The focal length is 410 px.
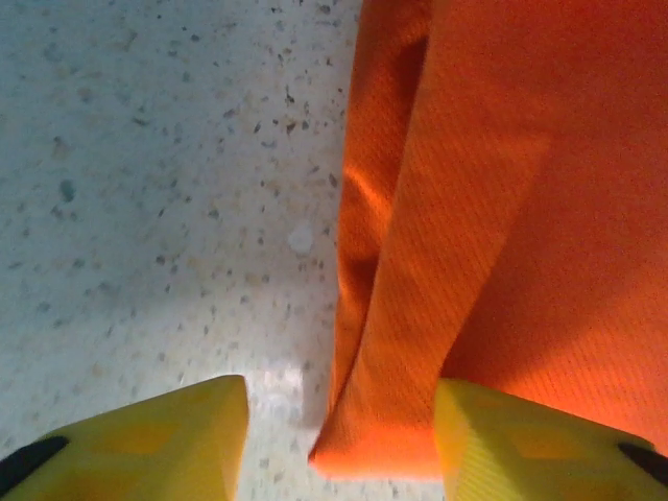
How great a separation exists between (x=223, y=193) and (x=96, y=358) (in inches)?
2.38

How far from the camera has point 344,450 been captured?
105mm

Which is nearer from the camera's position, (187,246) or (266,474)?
(187,246)

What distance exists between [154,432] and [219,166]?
0.222 ft

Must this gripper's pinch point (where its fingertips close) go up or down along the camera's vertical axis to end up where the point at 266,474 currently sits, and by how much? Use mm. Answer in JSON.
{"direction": "down", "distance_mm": 41}

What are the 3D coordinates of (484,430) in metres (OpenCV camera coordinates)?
(0.025, 0.030, 0.066)

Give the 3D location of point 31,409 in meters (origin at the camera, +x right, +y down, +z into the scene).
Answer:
(-0.087, 0.046, 0.116)

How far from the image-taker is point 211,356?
12.2 centimetres

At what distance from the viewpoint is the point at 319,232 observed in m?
0.119

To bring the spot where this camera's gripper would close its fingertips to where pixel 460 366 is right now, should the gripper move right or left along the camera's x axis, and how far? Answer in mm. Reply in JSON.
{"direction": "right", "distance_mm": 28}

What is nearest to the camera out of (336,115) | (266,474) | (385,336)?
(385,336)

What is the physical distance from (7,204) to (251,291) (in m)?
0.067

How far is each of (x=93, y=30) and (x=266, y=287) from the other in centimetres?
7.9

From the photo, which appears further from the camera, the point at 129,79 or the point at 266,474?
the point at 266,474

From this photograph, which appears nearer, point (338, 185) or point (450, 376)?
point (450, 376)

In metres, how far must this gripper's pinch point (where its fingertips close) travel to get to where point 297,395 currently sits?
0.041

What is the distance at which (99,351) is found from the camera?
11.6 cm

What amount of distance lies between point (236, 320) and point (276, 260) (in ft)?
0.072

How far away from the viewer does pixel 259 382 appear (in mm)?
127

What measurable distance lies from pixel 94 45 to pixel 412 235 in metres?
0.091

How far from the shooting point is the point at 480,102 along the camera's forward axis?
0.080m

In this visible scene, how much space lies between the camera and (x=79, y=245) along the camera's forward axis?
109mm

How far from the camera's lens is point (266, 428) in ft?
0.429

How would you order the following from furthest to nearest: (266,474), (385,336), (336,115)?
1. (266,474)
2. (336,115)
3. (385,336)

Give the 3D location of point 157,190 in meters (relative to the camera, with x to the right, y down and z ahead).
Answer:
(-0.048, -0.016, 0.109)

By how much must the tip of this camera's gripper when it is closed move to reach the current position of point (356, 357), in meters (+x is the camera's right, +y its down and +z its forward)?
(0.005, -0.005, 0.016)

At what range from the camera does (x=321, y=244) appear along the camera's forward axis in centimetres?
12.0
